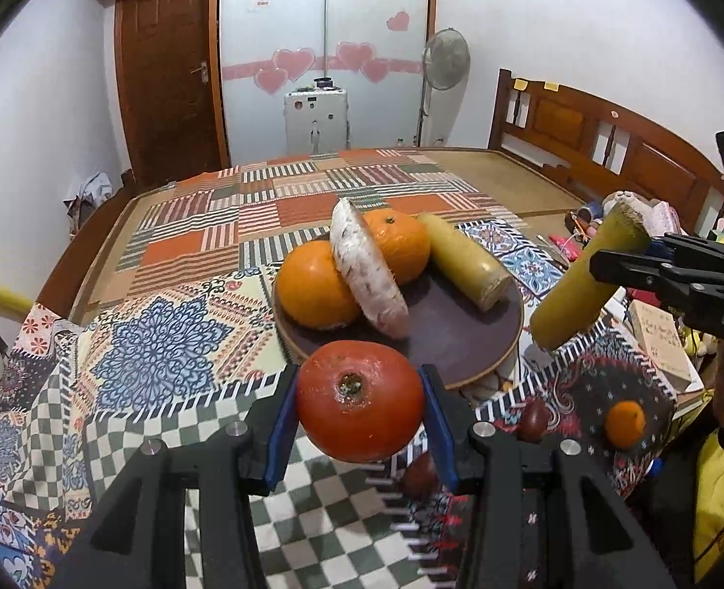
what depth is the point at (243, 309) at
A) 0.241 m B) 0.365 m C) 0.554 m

A

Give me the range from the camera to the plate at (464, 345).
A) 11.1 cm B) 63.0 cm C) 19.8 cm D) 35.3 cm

C

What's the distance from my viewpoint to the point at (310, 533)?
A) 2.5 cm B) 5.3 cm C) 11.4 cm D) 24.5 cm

C

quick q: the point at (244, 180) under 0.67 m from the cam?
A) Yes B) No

B

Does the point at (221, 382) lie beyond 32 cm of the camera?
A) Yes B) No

B

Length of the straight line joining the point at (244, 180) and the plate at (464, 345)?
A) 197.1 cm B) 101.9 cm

B

